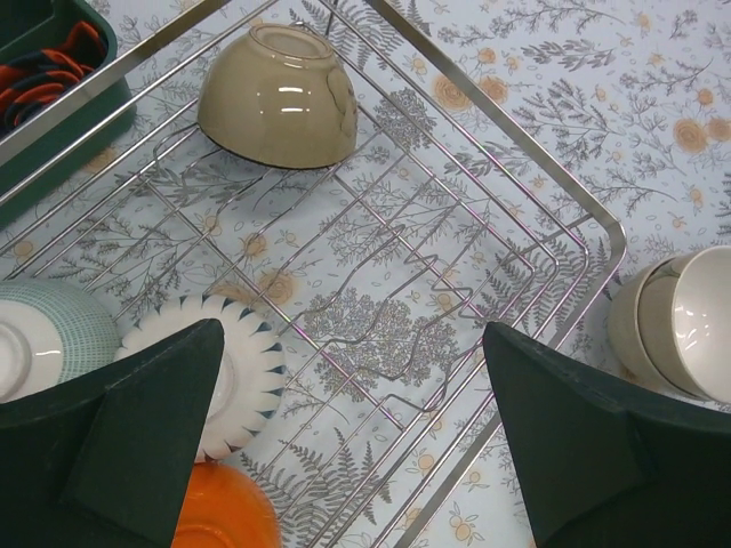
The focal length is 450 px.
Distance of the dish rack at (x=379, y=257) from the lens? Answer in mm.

380 millimeters

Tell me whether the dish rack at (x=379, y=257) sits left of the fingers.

No

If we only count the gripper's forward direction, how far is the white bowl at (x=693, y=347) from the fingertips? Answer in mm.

114 millimeters

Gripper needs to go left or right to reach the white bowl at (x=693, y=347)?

Right

